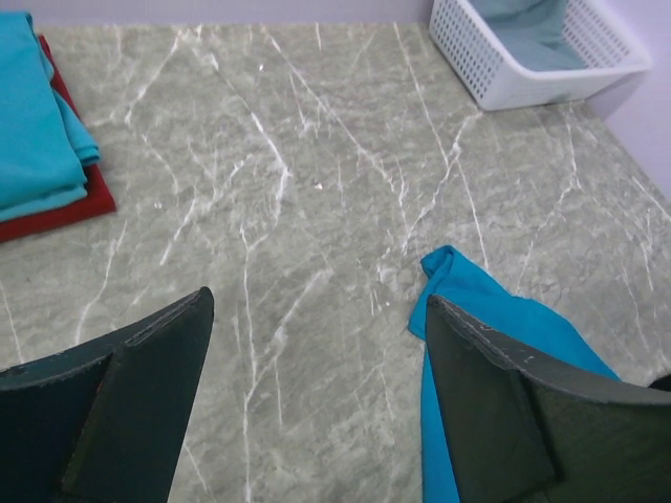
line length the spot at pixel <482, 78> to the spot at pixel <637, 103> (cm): 34
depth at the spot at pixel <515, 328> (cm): 46
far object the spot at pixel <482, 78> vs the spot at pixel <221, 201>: spot at pixel <482, 78>
